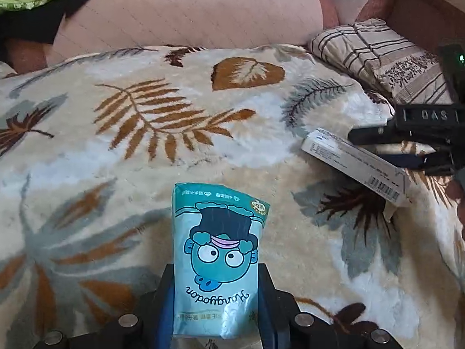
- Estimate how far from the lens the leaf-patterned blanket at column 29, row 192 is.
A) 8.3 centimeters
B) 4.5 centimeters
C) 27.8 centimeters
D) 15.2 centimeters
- D
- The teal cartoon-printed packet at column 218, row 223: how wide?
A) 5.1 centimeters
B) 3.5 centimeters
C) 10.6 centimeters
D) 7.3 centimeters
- B
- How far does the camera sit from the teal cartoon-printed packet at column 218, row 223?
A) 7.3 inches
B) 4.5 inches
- B
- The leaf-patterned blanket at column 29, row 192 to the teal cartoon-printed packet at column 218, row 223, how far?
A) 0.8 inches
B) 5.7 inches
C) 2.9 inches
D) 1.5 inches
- B
